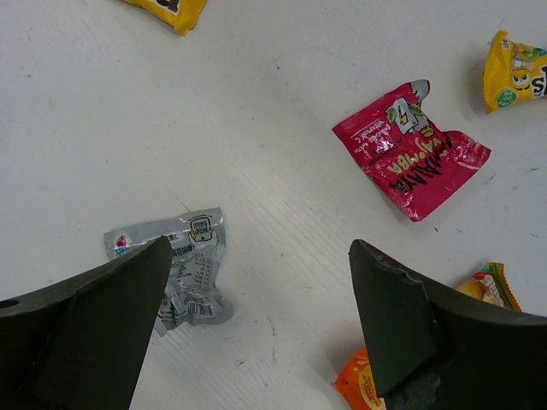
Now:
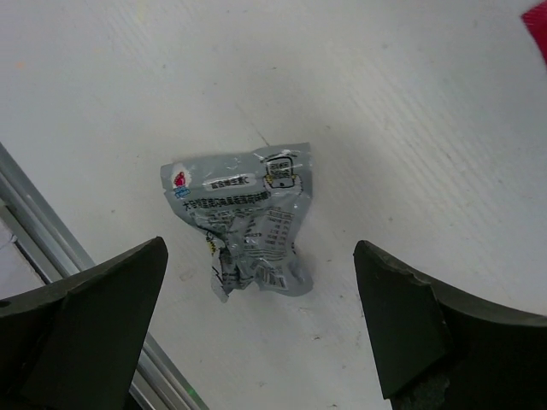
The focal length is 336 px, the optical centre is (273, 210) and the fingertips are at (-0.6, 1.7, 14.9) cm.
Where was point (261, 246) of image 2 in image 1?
[191, 282]
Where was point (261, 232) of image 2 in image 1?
[190, 272]
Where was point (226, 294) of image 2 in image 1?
[165, 327]
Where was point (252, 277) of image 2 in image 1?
[185, 311]
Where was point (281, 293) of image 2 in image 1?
[209, 323]
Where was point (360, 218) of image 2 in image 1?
[261, 257]
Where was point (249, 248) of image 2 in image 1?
[182, 285]
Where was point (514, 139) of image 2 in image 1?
[346, 195]
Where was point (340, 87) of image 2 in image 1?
[237, 170]
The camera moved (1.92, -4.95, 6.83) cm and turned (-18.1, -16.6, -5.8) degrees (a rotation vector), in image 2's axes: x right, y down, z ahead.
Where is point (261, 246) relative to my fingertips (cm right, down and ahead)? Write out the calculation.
Match in image 1: (191, 282)
Lens distortion: small
With the camera's turn undone = (191, 282) rotated by (18.1, 16.6, 5.8) degrees = (290, 170)
Shift in y = 170 - 246 = -76 px
Pixels from centre = 170 - 210 = -40 px
Depth = (focal length * move down - pixels from centre * move ahead) / shift = (336 * (-4.95) - (-40) * 6.83) / (-76) = (-1663.2 - (-273.2)) / (-76) = -1390 / (-76) = 18.3 cm
Right of the camera = (x - centre x) * depth / focal length = (261 - 273) * 18.3 / 336 = -0.7 cm
Down from the camera = (y - centre y) * depth / focal length = (246 - 210) * 18.3 / 336 = 2.0 cm
From the fingertips = (right, down, depth) - fingertips = (-0.7, 2.0, 18.3) - (-0.6, 1.7, 14.9) = (-0.1, 0.3, 3.4) cm
Would the fingertips close on that exact spot? no
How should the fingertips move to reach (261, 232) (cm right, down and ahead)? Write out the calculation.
Match in image 1: (190, 272)
Lens distortion: small
With the camera's turn undone = (190, 272) rotated by (18.1, 16.6, 5.8) degrees = (290, 161)
Shift in y = 161 - 232 = -71 px
Pixels from centre = 161 - 210 = -49 px
Depth = (focal length * move down - pixels from centre * move ahead) / shift = (336 * (-4.95) - (-49) * 6.83) / (-71) = (-1663.2 - (-334.67)) / (-71) = -1328.53 / (-71) = 18.7 cm
Right of the camera = (x - centre x) * depth / focal length = (261 - 273) * 18.7 / 336 = -0.7 cm
Down from the camera = (y - centre y) * depth / focal length = (232 - 210) * 18.7 / 336 = 1.2 cm
From the fingertips = (right, down, depth) - fingertips = (-0.7, 1.2, 18.7) - (-0.6, 1.7, 14.9) = (-0.1, -0.5, 3.8) cm
Would the fingertips close on that exact spot? no
